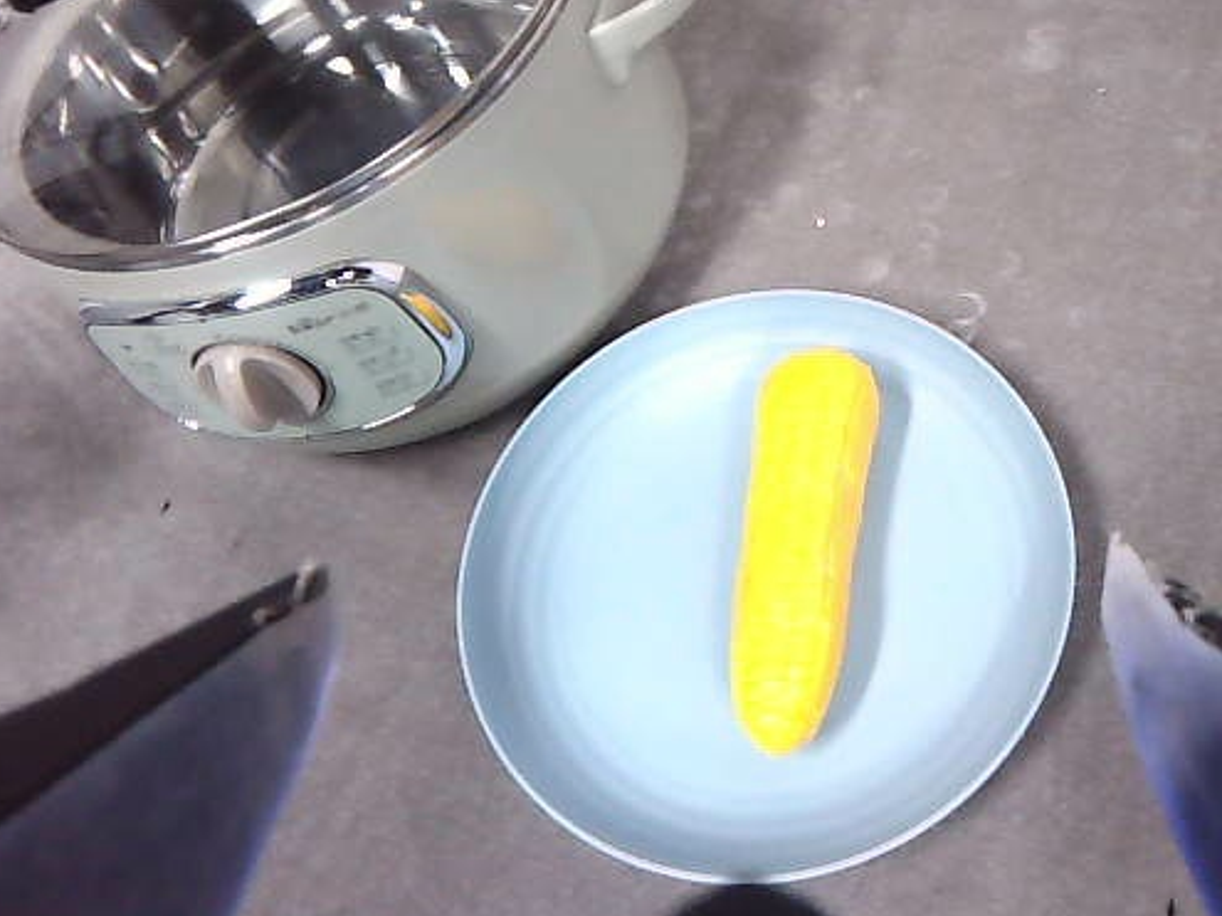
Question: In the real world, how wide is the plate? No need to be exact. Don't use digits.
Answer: one hundred ninety-eight millimetres

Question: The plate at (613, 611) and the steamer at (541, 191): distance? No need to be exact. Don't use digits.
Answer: one hundred forty-two millimetres

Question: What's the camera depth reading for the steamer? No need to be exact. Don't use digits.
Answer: three hundred sixty millimetres

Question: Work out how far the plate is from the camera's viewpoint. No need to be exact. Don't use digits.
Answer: three hundred seventy-six millimetres

